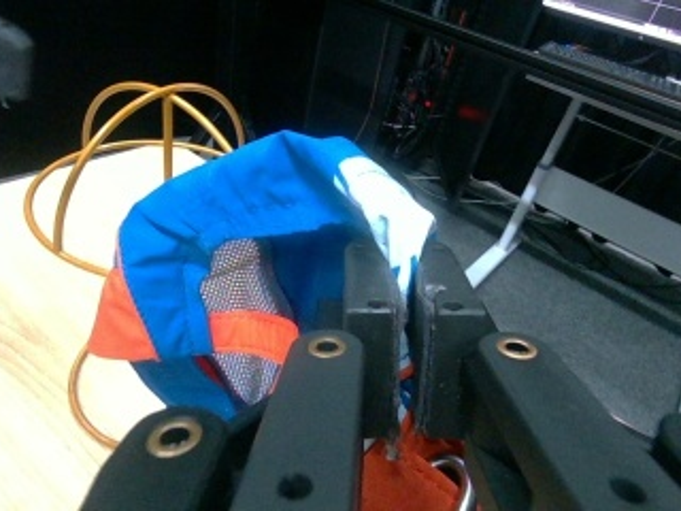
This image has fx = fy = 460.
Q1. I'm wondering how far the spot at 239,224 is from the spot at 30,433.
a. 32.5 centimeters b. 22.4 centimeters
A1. a

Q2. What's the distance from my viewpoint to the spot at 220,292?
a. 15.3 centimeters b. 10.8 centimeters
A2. a

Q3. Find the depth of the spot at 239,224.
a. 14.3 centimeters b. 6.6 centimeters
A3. a

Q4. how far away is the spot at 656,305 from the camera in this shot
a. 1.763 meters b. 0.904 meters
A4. a

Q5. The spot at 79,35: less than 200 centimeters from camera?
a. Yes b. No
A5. a

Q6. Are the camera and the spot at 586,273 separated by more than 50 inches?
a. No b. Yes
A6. b

